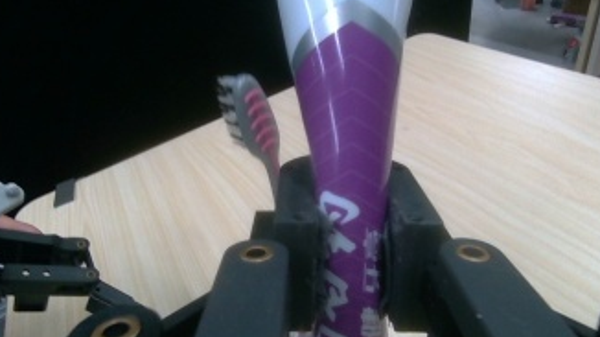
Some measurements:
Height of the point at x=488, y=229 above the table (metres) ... 0.000
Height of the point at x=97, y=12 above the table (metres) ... 0.118
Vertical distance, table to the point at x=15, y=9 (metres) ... 0.151
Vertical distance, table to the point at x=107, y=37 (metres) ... 0.082
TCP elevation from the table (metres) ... 0.165
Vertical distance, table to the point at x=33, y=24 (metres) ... 0.127
